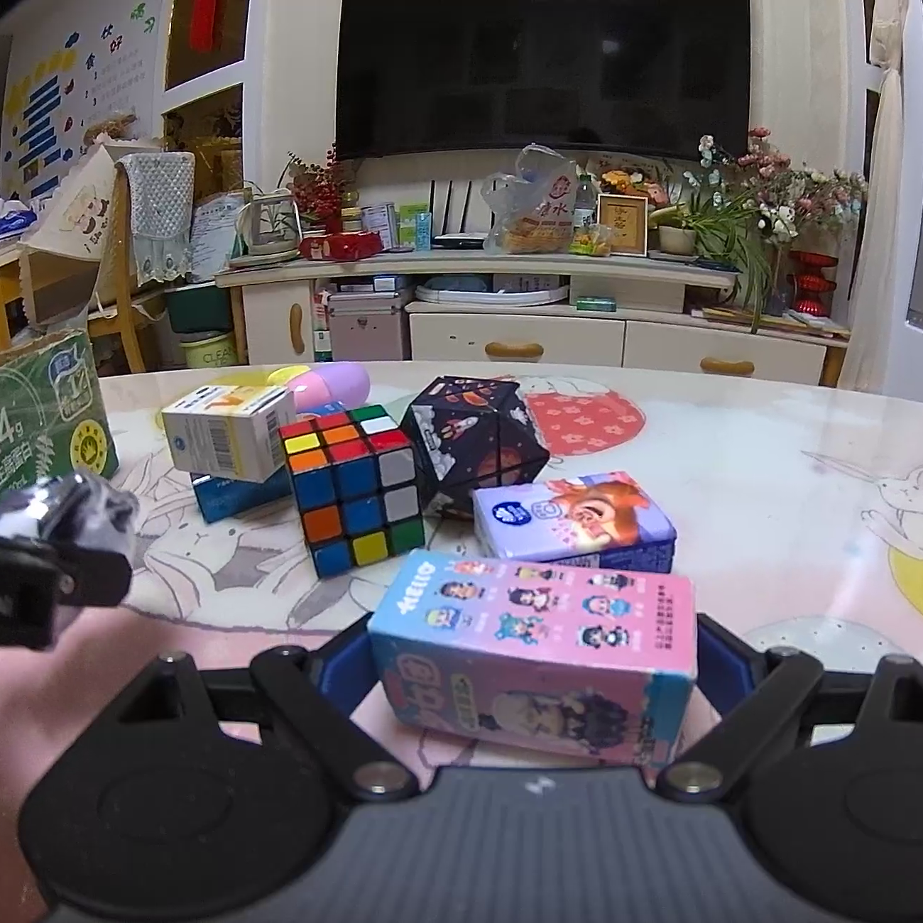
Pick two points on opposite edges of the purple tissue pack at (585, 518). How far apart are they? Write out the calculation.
Physical span ≈ 7.9 cm
Endpoints: (473, 510), (672, 525)
Span in the image = sqrt((672 - 473)^2 + (525 - 510)^2) = 200 px
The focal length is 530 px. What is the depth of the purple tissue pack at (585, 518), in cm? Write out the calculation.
Depth = focal length * physical span / span in the image = 530 * 7.9 / 200 = 20.9 cm
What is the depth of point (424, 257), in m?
1.199
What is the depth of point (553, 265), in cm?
117.3
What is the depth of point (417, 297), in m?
1.277
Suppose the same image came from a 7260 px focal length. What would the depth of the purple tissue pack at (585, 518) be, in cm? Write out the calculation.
Depth = focal length * physical span / span in the image = 7260 * 7.9 / 200 = 286.8 cm
